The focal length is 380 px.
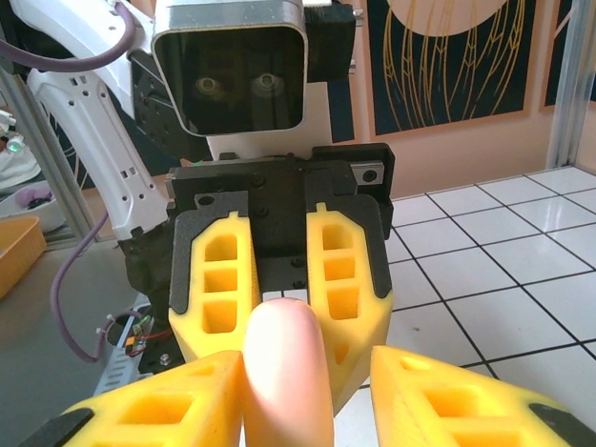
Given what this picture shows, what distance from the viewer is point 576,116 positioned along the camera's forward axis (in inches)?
29.63

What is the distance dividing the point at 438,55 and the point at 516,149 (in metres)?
0.270

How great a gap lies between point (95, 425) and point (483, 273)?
52.7 cm

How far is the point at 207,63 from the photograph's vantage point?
0.104m

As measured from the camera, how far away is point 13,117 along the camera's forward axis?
2.146 ft

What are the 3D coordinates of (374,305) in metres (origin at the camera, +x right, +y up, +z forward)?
(0.023, -0.025, 0.114)

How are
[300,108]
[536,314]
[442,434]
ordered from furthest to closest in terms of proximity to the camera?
1. [536,314]
2. [300,108]
3. [442,434]

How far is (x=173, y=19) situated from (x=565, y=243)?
604 mm

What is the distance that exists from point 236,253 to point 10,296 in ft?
2.314

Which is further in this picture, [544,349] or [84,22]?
[544,349]

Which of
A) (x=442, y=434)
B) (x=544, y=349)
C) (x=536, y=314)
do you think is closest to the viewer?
(x=442, y=434)

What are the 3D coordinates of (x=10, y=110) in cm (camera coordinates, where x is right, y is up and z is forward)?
(-49.8, 19.6, 64.8)

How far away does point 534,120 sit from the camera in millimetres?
773

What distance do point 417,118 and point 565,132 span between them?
12.54 inches

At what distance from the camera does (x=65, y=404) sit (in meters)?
0.419

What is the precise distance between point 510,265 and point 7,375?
67.7 cm

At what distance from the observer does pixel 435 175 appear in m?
0.799

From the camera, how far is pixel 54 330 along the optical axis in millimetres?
543

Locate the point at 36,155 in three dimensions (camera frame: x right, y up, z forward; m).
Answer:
(-0.479, 0.124, 0.686)

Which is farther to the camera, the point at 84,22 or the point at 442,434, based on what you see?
the point at 84,22

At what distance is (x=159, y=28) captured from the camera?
96mm

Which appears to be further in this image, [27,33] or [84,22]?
[27,33]

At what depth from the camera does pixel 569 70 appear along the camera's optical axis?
0.722m
